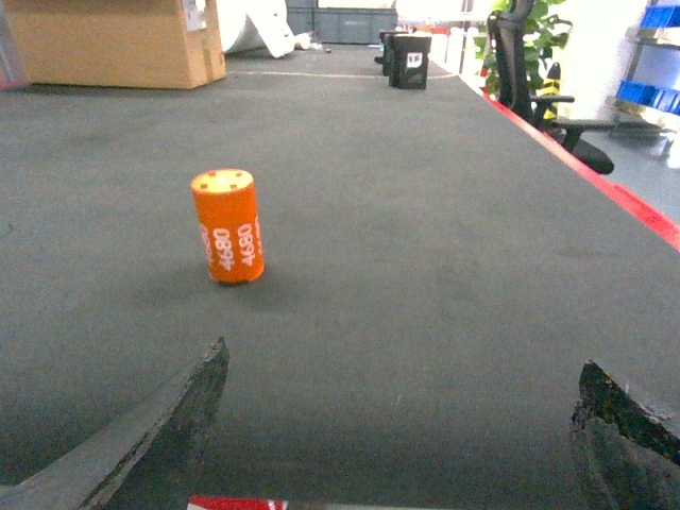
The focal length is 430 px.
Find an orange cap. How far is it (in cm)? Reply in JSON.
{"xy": [228, 225], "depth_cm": 30.9}
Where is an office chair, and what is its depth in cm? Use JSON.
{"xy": [513, 64], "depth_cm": 175.1}
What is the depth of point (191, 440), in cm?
8.2
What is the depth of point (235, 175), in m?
0.323
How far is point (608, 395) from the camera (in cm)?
8.5
